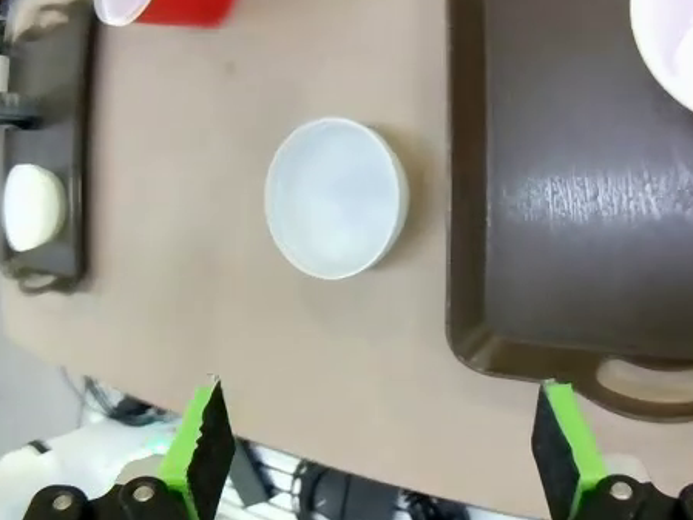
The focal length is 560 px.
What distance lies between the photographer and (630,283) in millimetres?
319

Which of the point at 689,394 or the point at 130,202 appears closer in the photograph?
the point at 689,394

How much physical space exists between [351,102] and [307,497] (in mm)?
489

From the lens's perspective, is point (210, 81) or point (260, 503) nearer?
point (210, 81)

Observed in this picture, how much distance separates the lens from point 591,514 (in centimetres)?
8.4

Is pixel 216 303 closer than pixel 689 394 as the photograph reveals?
No

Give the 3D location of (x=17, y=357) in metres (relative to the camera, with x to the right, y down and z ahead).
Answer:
(-2.066, 0.622, 3.071)

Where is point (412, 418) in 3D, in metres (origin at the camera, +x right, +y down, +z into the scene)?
(0.051, 0.124, 0.422)

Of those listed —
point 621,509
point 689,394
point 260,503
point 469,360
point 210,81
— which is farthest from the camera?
point 260,503

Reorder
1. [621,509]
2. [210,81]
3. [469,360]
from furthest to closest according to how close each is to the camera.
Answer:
[210,81] > [469,360] > [621,509]

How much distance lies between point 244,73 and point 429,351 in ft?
0.964

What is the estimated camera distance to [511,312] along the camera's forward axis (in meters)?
0.367

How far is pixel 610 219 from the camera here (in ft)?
1.060

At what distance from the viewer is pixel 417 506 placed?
1.830ft

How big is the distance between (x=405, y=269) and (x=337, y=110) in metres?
0.137

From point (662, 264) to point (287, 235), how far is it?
0.266 m

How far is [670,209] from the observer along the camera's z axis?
0.985ft

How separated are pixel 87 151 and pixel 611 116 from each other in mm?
591

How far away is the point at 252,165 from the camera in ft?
1.601

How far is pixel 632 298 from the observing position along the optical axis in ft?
1.049

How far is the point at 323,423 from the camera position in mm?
472

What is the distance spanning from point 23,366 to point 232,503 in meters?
2.921

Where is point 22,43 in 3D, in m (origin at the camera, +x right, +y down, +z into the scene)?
(-0.506, -0.327, 0.722)
